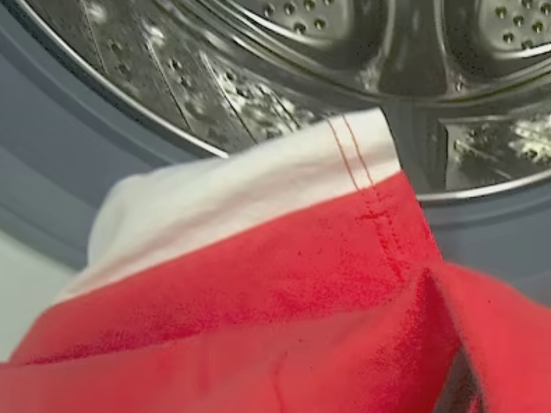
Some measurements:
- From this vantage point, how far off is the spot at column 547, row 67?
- Approx. 50.1 cm.
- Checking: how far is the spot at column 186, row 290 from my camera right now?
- Approx. 23.3 cm.
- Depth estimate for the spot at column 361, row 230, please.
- Approx. 23.2 cm.
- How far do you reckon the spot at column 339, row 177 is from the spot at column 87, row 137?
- Approx. 9.4 cm.
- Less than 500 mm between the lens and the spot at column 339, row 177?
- Yes.
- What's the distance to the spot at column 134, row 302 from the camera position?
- Approx. 23.3 cm.
